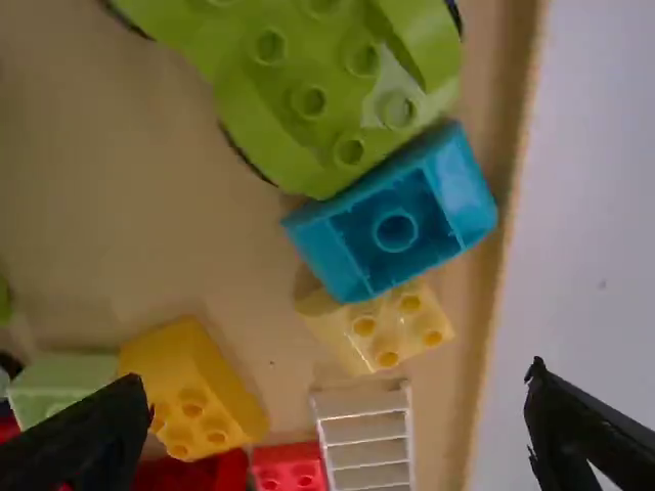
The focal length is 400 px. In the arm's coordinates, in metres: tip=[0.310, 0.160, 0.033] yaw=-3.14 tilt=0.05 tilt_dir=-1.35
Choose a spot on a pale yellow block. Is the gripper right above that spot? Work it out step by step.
Pale yellow block: pixel (388, 329)
Going straight down, the gripper lands at: (339, 308)
Offset right in the picture ≈ 0.016 m
Offset up in the picture ≈ -0.009 m
Picture right, in the arm's axes = (cos(yaw), sin(yaw)) = (cos(-3.14), sin(-3.14)) = (-1.000, -0.002)
Picture up, in the arm's axes = (-sin(yaw), cos(yaw)) = (0.002, -1.000)
Move = offset right * picture right + offset up * picture up = 0.016 * (-1.000, -0.002) + (-0.009) * (0.002, -1.000) = (-0.016, 0.009) m
New position = tip + move = (0.310, 0.160) + (-0.016, 0.009) = (0.294, 0.169) m
Distance to move = sqrt((-0.016)^2 + 0.009^2) = 0.018 m
Lined up (within 0.02 m)? 0.018 < 0.02, so yes
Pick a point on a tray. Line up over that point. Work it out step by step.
Tray: pixel (134, 226)
Going straight down, the gripper lands at: (339, 308)
Offset right in the picture ≈ -0.070 m
Offset up in the picture ≈ 0.023 m
Picture right, in the arm's axes = (cos(yaw), sin(yaw)) = (cos(-3.14), sin(-3.14)) = (-1.000, -0.002)
Picture up, in the arm's axes = (-sin(yaw), cos(yaw)) = (0.002, -1.000)
Move = offset right * picture right + offset up * picture up = -0.070 * (-1.000, -0.002) + 0.023 * (0.002, -1.000) = (0.070, -0.023) m
New position = tip + move = (0.310, 0.160) + (0.070, -0.023) = (0.380, 0.137) m
Distance to move = sqrt(0.070^2 + (-0.023)^2) = 0.074 m
Lined up before the move (within 0.02 m)? 0.074 >= 0.02, so no
